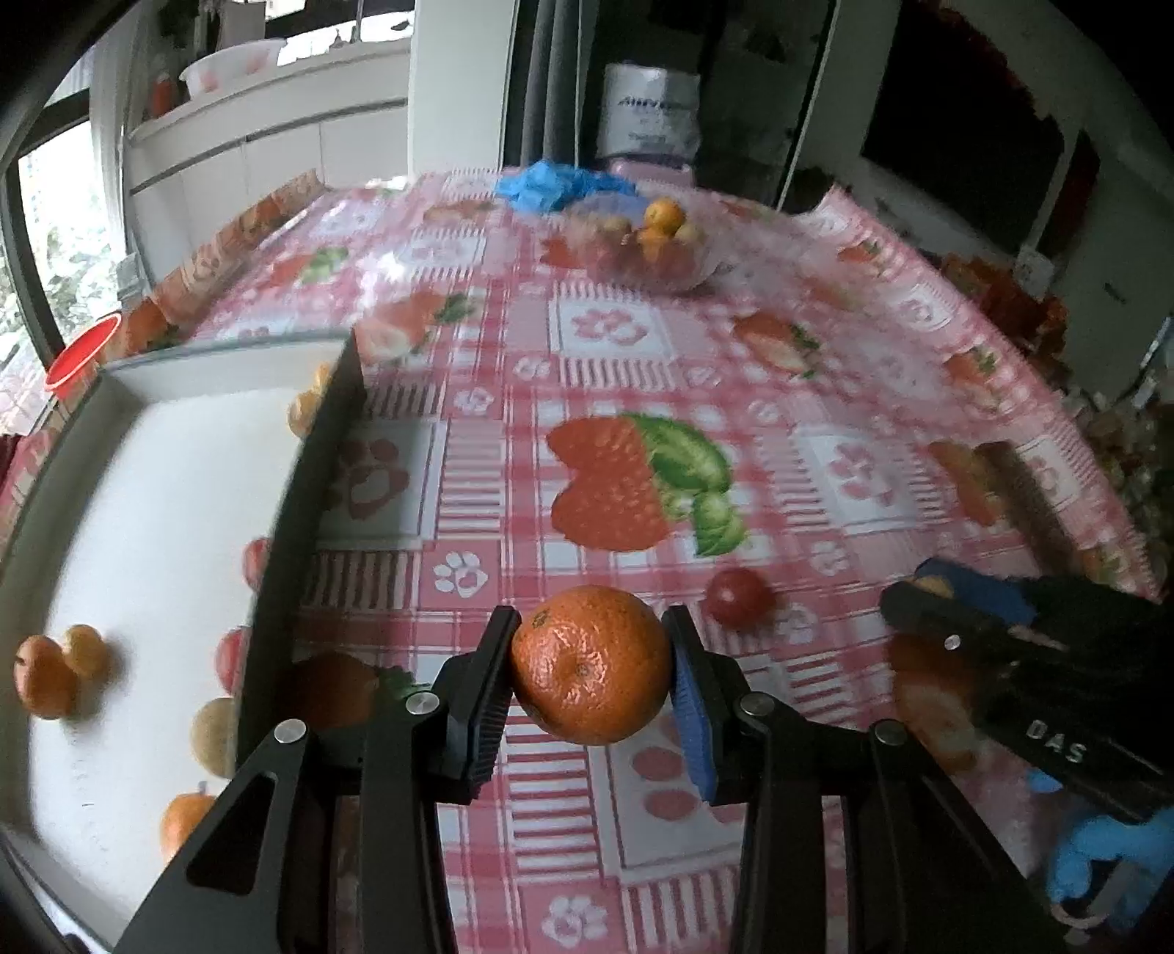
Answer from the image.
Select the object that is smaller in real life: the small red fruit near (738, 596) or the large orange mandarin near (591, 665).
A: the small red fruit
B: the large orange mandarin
A

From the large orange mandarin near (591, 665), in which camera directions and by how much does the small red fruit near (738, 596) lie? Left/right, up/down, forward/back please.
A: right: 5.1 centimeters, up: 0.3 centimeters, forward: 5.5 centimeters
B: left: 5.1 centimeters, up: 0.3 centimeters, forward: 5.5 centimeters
A

